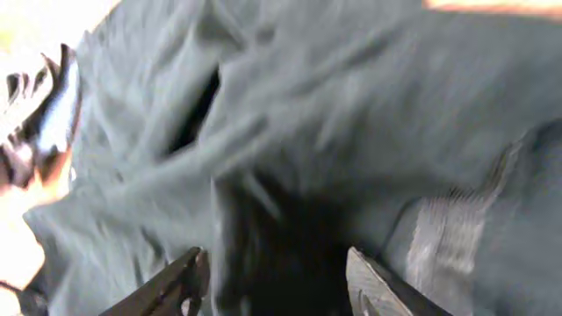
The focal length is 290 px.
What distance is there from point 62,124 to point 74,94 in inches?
2.06

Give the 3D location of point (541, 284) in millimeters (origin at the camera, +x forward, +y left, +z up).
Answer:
(89, -83, -40)

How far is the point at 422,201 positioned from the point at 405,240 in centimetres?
1.9

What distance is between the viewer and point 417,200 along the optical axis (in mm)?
126

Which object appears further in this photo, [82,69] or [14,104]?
[82,69]

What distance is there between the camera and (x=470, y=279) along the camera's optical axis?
0.101 m

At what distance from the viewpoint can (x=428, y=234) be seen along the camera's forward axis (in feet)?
0.373

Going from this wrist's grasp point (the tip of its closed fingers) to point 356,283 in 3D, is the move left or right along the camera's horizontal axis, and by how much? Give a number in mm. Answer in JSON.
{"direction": "right", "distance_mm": 25}

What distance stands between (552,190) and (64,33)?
0.628 metres

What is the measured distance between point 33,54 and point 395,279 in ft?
1.961

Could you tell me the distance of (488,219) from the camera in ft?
0.332

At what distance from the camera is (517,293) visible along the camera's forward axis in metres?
0.092

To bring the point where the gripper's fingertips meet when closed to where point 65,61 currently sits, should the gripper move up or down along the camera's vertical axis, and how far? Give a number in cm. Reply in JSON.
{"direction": "up", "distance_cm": 18.9}

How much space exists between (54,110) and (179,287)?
504mm

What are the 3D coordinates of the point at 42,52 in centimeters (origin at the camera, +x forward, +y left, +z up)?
(44.9, 37.5, 16.7)

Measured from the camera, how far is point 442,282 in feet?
0.351

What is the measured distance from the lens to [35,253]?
42.4cm

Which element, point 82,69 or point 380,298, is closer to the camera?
point 380,298

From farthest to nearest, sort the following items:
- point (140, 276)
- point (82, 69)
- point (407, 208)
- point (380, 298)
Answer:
point (82, 69) → point (140, 276) → point (407, 208) → point (380, 298)

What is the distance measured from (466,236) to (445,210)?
13 millimetres

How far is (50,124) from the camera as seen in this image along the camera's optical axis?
43.9 cm

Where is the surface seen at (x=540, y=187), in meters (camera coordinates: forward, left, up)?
(0.093, -0.087, -0.010)

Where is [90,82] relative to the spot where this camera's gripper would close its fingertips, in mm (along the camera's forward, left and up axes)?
(347, 293, 151)

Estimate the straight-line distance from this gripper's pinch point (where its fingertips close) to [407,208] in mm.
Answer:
69

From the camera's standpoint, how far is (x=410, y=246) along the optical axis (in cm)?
11.7

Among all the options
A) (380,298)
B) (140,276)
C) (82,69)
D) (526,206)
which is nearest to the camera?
(380,298)

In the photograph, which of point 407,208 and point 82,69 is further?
point 82,69
